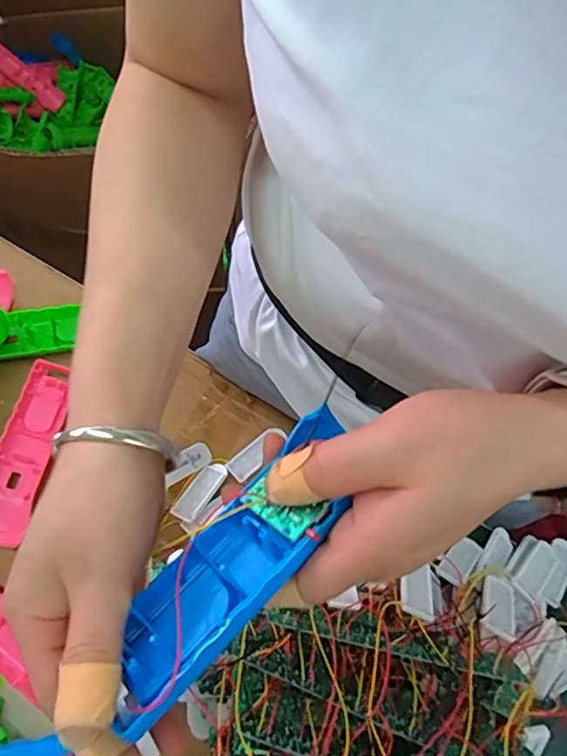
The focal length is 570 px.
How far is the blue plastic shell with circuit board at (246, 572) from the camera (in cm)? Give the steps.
Edges: (344, 430), (123, 670)
Actual size ≈ 13.6 cm
Size in pixels = √((344 − 123)² + (670 − 430)²) = 326 px
Distance from the camera = focal length × actual size ÷ size in pixels = 570 × 13.6 ÷ 326 = 23.8 cm
